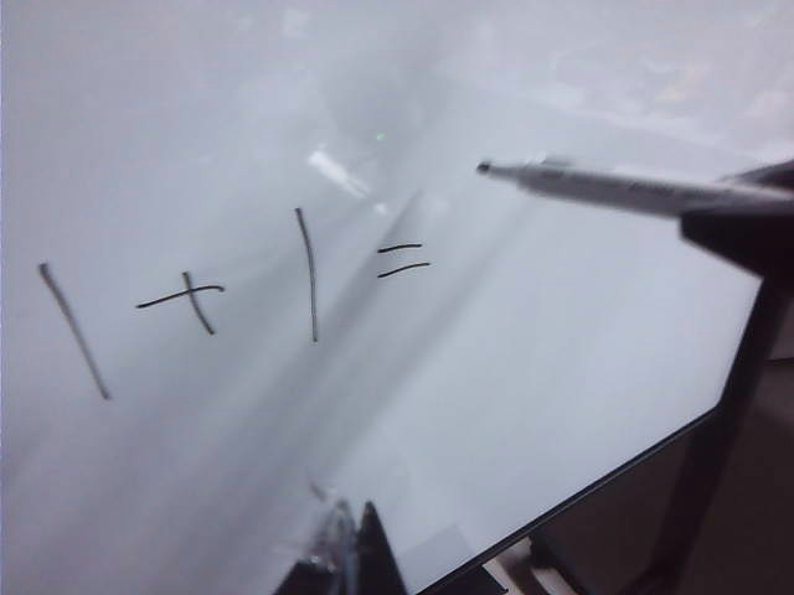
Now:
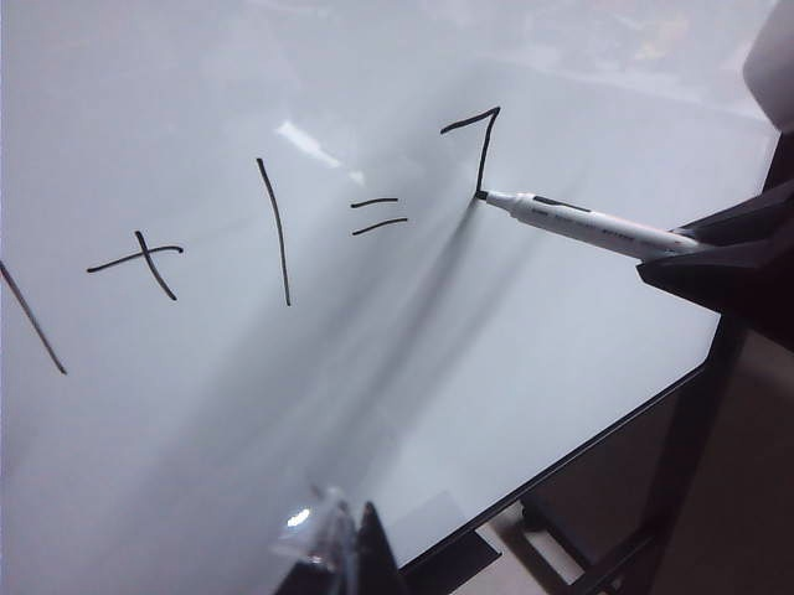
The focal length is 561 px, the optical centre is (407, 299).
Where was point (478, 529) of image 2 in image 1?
[485, 565]
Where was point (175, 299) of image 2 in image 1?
[213, 334]
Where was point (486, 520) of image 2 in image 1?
[495, 555]
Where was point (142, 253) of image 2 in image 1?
[187, 291]
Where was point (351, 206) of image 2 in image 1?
[378, 251]
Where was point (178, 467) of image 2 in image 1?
[203, 491]
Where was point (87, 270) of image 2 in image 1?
[137, 306]
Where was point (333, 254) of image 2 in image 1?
[358, 295]
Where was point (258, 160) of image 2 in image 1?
[296, 210]
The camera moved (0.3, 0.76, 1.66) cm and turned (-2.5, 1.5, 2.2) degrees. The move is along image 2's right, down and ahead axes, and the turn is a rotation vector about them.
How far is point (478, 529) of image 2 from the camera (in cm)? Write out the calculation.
Same point in image 1: (485, 565)
Lens distortion: small
Corrected for the turn = (485, 565) rotated by (2.5, -1.5, -2.2) degrees = (478, 532)
Disparity in y = 532 − 529 = 3 px, too small to triangulate
Estimated depth ≈ 48.5 cm
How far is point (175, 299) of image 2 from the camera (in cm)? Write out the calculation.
Same point in image 1: (213, 334)
Lens distortion: small
Corrected for the turn = (213, 334) rotated by (2.5, -1.5, -2.2) degrees = (198, 317)
Disparity in x = 198 − 175 = 23 px
Pixels from centre = 198 − 407 = -209 px
Depth = (focal length × move right − pixels from centre × move ahead) / disparity = (561 × 0.3 − (-209) × 1.66) / 23 = (168.3 − (-346.94)) / 23 = 515.24 / 23 = 22.4 cm
